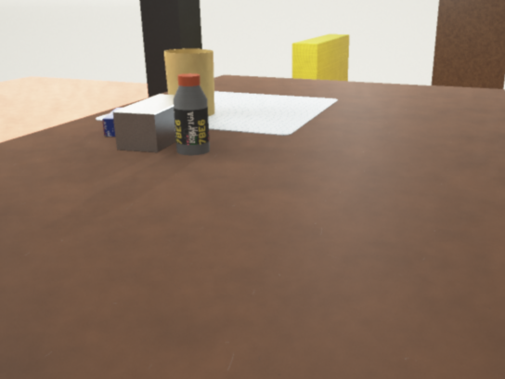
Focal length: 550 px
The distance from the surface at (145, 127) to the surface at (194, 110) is 8.0 cm.
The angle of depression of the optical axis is 19 deg.
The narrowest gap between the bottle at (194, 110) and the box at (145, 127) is 2.2 cm.
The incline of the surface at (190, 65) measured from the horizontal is 89 deg.
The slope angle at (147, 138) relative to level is 90 deg.
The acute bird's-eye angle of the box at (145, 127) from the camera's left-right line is 74 deg.
